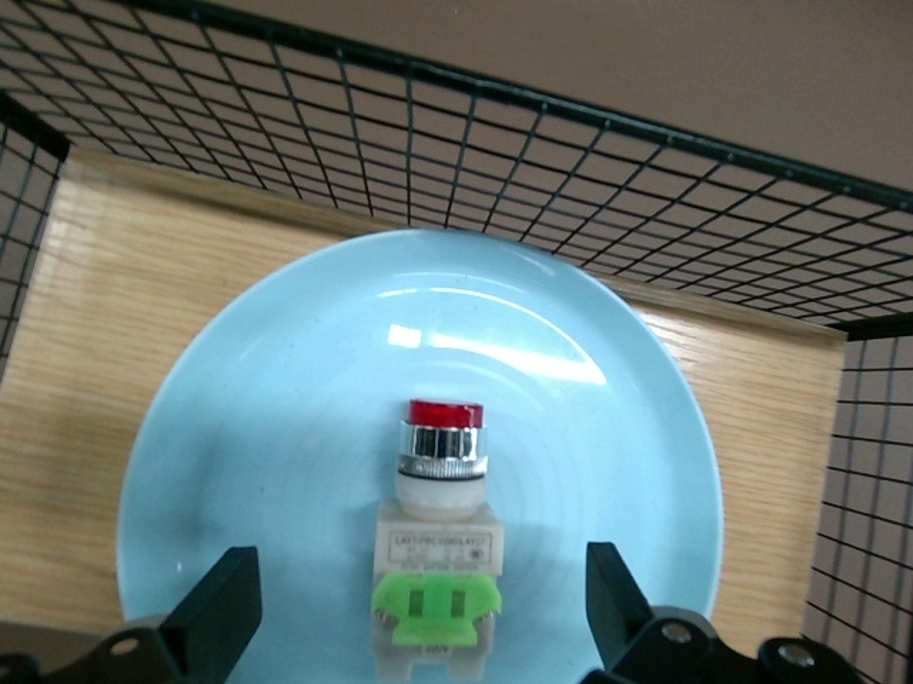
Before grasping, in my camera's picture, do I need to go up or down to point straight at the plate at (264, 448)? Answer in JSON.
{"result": "up"}
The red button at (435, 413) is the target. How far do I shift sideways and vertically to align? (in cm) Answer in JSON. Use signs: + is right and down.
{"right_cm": 0.3, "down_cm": -4.2}
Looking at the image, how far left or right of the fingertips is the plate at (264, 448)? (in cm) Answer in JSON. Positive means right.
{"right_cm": -5.4}
